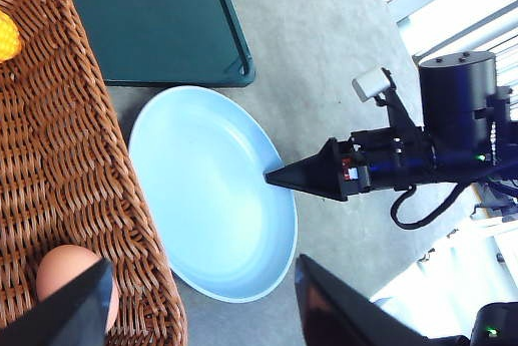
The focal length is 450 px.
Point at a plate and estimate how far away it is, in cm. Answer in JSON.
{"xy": [202, 154], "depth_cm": 44.8}
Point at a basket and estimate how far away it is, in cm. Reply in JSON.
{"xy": [31, 118], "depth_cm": 32.5}
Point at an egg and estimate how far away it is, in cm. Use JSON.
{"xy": [64, 262], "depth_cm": 27.5}
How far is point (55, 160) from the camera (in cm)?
31.7
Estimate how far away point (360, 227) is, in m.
0.596
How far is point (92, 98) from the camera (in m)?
0.310
